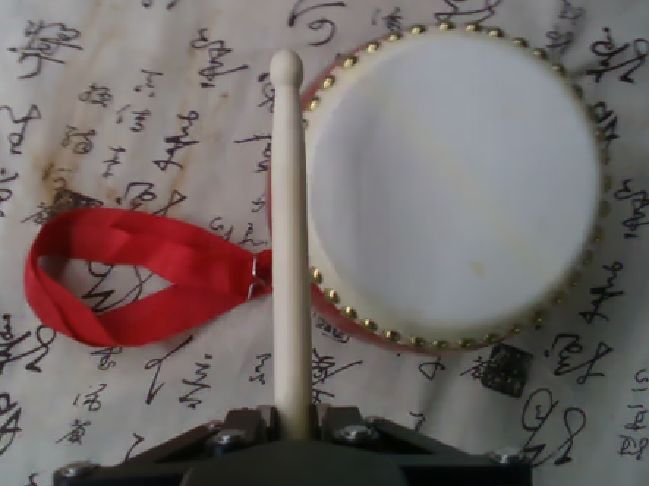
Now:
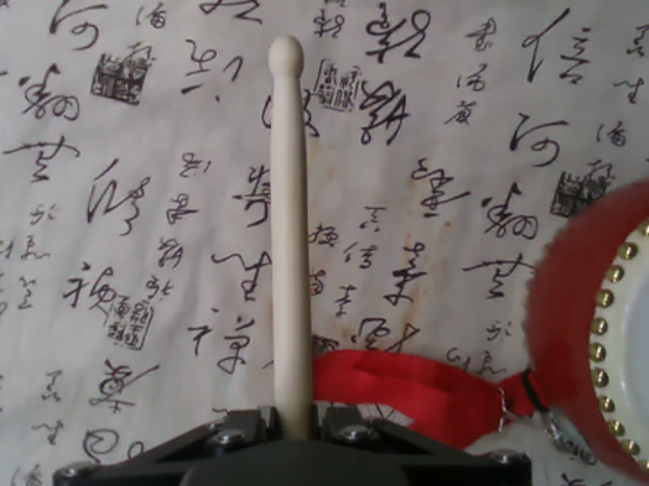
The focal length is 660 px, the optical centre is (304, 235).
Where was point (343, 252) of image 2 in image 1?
[115, 113]
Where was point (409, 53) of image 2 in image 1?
out of view
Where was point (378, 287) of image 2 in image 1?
[149, 152]
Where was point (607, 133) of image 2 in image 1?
[383, 18]
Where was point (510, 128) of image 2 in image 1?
[289, 4]
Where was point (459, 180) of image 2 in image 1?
[237, 53]
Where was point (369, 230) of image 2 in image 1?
[144, 94]
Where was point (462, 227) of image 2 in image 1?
[237, 100]
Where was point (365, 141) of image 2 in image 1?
[146, 4]
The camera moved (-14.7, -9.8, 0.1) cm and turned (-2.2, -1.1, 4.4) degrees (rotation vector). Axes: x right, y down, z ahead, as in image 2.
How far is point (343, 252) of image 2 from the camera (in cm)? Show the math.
In image 1: (115, 113)
Lens distortion: small
With the camera's turn undone = (115, 113) rotated by (2.2, 1.1, -4.4) degrees = (118, 102)
Disparity in x = 118 - 343 = -225 px
Pixels from centre = 118 - 304 = -186 px
Depth = (focal length · move right - pixels from centre · move ahead) / disparity = (660 · (-14.7) - (-186) · 0.1) / (-225) = (-9702 - (-18.6)) / (-225) = -9683.4 / (-225) = 43.0 cm
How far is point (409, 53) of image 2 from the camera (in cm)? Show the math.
In image 1: out of view, so can't triangulate
Depth ≈ 43.0 cm
